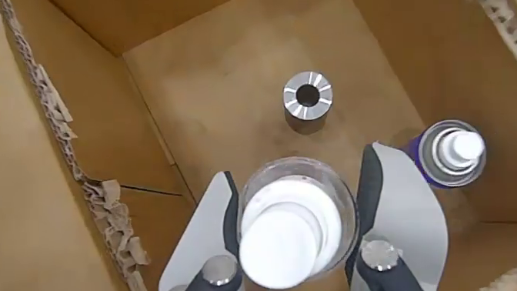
<question>Would the white cap located at <461, 148> make it through a 4.8 cm-wide passage? Return a boolean.</question>
<answer>true</answer>
<question>Quick one: depth of the white cap located at <461, 148>?</question>
<answer>It's about 22 cm away.</answer>
